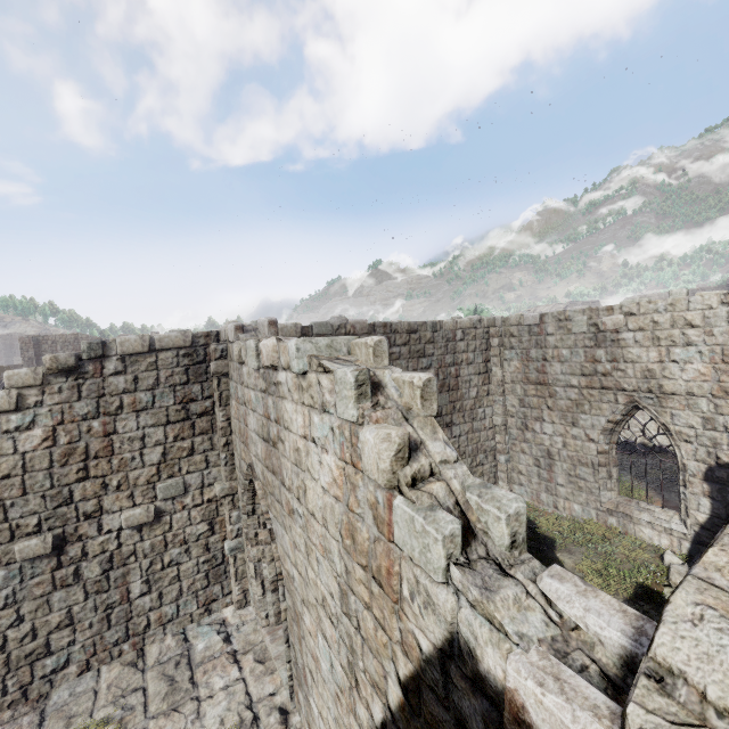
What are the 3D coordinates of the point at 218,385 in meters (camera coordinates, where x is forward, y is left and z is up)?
(8.33, 3.34, -0.48)

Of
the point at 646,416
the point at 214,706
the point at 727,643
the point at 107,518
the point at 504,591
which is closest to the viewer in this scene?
the point at 727,643

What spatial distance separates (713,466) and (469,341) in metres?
7.03

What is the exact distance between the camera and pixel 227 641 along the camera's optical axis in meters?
8.04

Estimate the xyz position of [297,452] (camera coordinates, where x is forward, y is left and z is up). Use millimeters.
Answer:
(4551, 832, -1102)

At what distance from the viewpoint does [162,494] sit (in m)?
8.19

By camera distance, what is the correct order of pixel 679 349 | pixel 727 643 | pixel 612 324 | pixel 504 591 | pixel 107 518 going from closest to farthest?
pixel 727 643 → pixel 504 591 → pixel 107 518 → pixel 679 349 → pixel 612 324

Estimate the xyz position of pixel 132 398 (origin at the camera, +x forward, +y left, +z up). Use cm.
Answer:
(785, 499, -72)

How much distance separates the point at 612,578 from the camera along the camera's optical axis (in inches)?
336

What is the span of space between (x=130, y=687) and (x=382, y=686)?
7.19 m

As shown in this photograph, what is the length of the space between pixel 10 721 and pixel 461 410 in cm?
1277

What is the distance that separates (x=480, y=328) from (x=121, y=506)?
1168cm

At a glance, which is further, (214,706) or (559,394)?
(559,394)

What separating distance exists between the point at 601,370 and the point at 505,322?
3.68 m

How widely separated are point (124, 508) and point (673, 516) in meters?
13.5

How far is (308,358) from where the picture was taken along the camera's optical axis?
400 centimetres

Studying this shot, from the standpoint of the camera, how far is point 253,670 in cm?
731

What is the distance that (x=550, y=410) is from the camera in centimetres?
1198

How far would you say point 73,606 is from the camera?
24.7 ft

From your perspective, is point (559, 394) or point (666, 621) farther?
point (559, 394)

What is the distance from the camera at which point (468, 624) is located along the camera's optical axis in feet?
6.87

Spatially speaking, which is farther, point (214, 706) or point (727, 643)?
point (214, 706)

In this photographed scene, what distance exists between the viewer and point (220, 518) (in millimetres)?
8898
